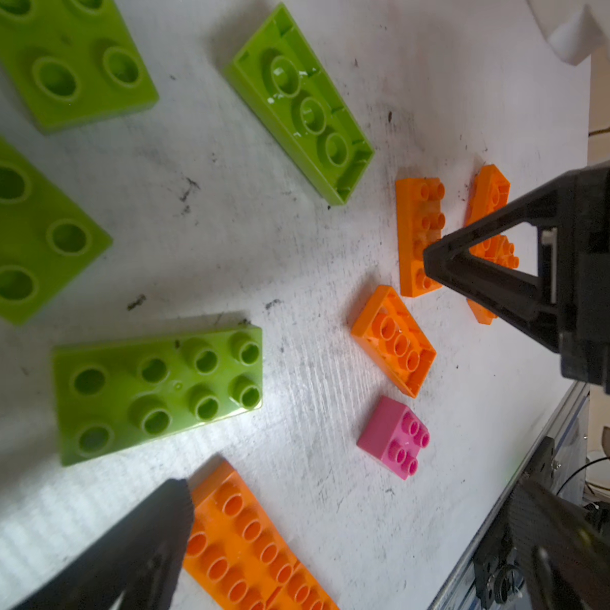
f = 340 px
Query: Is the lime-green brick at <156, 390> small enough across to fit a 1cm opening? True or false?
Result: false
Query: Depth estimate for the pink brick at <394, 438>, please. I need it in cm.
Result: Looks like 18.6cm.
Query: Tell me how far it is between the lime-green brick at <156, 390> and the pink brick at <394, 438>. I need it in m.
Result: Looks like 0.122m.
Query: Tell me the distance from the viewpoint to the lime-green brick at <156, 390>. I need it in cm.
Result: Roughly 11.0cm.
